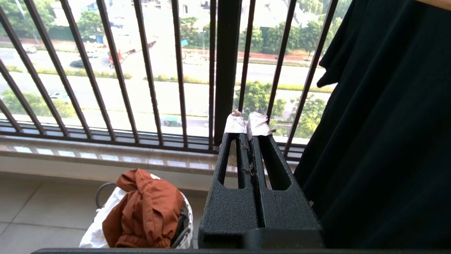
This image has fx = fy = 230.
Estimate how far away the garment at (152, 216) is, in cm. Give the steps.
Actual size: about 20.4 cm
Edges: (117, 204), (176, 225)
Size in pixels = sqrt((176 - 117)^2 + (225 - 204)^2) = 63 px
Distance from the camera = focal length * actual size / size in pixels = 230 * 20.4 / 63 = 74.5 cm
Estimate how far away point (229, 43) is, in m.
0.75
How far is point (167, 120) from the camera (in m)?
1.00
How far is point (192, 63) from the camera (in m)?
0.83
